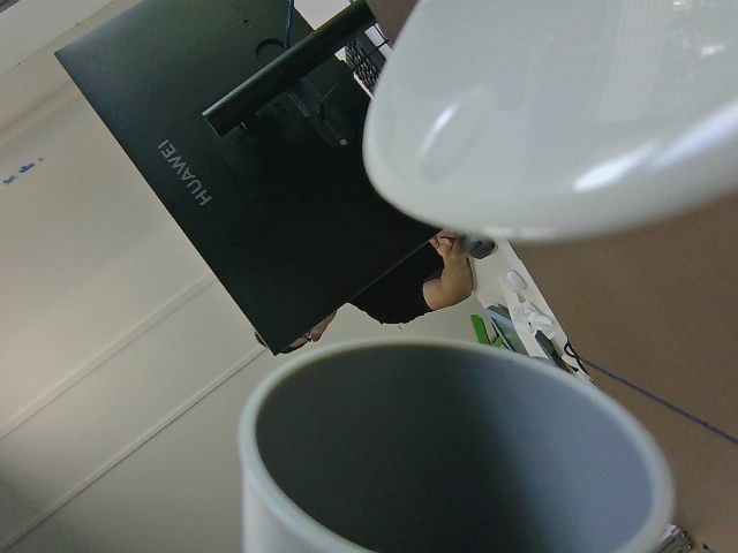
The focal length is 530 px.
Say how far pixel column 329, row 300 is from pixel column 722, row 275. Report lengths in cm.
43.4 centimeters
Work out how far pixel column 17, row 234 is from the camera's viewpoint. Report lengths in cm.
227.2 centimeters
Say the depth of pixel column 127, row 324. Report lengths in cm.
243.6 centimeters
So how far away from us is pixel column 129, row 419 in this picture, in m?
2.505 meters
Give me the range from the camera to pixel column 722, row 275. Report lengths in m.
0.415 meters
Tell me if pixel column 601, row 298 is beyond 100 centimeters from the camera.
nope
